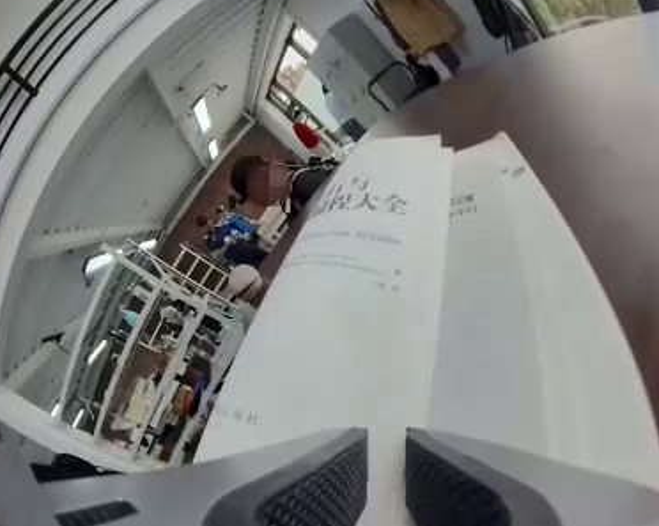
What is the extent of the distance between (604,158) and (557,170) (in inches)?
1.55

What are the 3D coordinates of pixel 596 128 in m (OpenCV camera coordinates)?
(0.220, -0.129, 0.154)

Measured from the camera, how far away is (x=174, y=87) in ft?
10.192

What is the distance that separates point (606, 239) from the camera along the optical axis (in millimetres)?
106

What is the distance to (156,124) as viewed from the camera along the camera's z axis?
11.378ft

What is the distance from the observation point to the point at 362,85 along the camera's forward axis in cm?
301.9

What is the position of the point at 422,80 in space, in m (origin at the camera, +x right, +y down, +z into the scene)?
(0.834, -1.831, 2.333)

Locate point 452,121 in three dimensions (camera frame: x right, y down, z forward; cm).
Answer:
(19.1, -23.9, 39.2)

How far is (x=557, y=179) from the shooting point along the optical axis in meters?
0.161

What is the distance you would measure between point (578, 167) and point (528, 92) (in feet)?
0.680

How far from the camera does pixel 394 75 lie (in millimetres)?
2854

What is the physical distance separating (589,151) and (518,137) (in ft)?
0.306

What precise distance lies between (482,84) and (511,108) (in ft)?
0.639

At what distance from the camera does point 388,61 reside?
2.804 meters

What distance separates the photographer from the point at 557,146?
18.0cm

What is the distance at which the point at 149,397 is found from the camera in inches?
91.17
